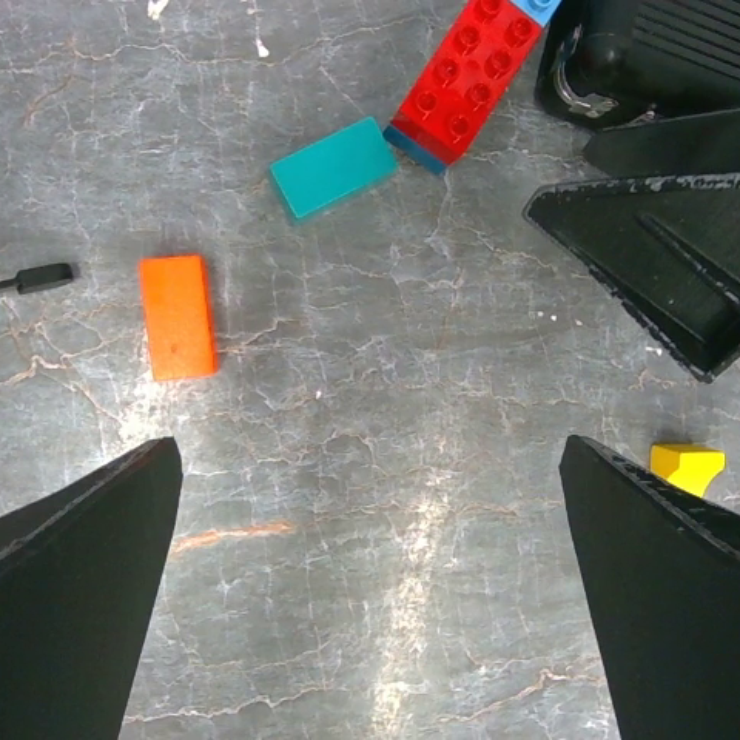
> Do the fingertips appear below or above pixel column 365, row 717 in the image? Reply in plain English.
In the image, the fingertips are above pixel column 365, row 717.
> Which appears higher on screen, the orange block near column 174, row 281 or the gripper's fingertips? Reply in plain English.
The orange block near column 174, row 281 is higher in the image.
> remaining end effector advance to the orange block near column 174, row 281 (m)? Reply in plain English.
Looking down the gripper's axis, the fingertips are behind the orange block near column 174, row 281 by 0.124 meters.
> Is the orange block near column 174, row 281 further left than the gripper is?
yes
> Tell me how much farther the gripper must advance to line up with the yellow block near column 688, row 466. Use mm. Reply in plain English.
The approach-axis offset between the TCP and the yellow block near column 688, row 466 is 90 millimeters.
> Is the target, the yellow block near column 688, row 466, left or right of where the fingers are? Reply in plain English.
Horizontally, the yellow block near column 688, row 466 is offset from the gripper to the right.
